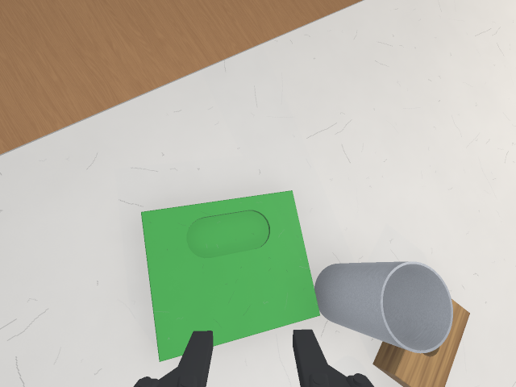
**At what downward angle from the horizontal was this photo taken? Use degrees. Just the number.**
70

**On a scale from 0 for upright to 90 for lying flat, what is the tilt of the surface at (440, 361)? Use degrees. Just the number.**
90

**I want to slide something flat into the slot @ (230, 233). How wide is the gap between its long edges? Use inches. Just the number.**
1

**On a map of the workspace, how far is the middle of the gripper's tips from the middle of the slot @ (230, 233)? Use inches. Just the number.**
2

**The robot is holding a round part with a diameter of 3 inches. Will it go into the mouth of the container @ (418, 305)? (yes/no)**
no

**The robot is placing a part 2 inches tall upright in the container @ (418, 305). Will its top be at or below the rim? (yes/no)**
yes

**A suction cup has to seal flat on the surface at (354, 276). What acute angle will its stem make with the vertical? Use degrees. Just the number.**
90

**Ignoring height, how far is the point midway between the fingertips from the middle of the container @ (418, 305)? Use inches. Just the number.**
4

